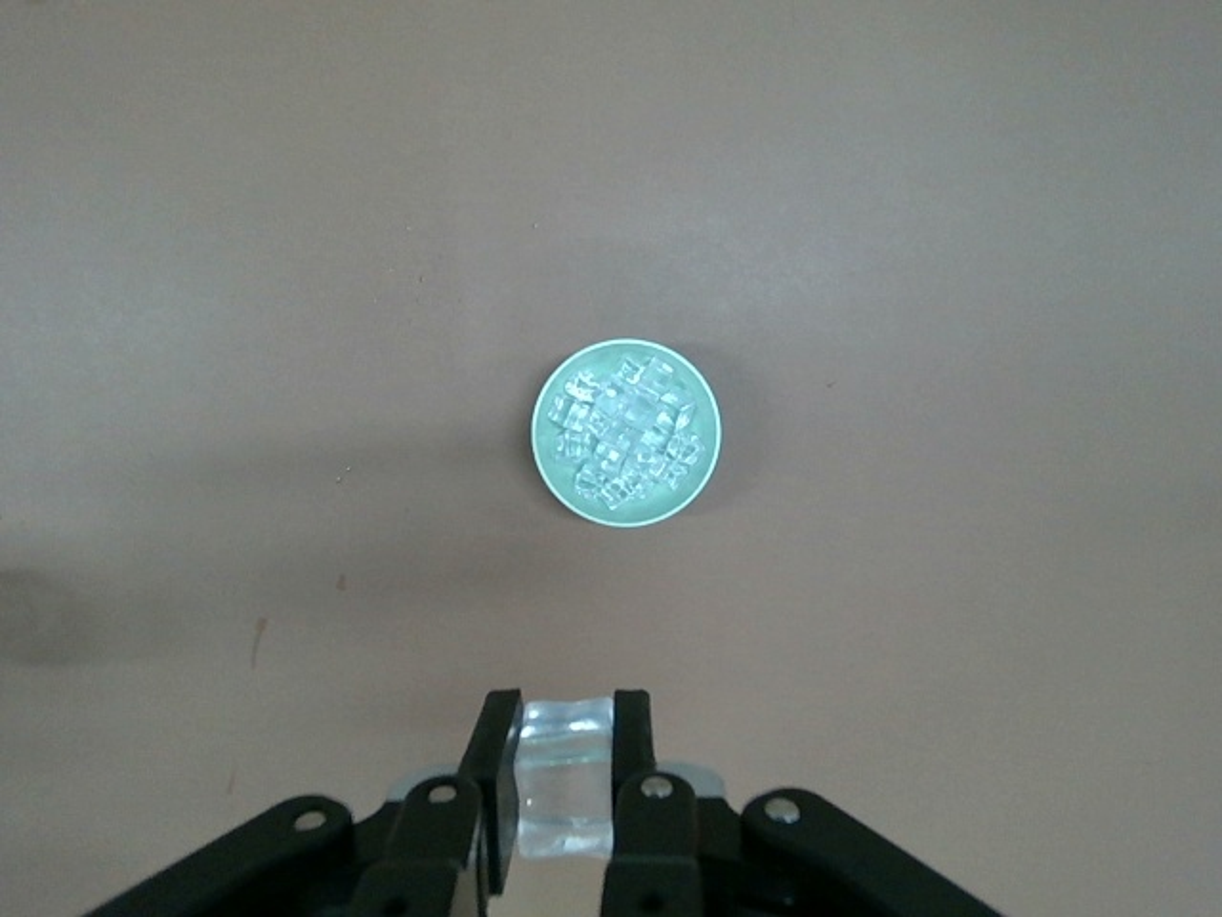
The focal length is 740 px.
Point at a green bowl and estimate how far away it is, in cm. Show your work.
Pixel: (600, 358)
Edges: (559, 499), (692, 366)
Span in the image = √((692 − 559)² + (499 − 366)²) = 188 px
Real span ≈ 13.5 cm
Distance from the camera = focal length × real span ÷ span in the image = 740 × 13.5 ÷ 188 = 53.1 cm
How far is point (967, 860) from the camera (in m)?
0.643
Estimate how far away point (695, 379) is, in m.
0.522
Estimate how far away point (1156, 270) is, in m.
0.555
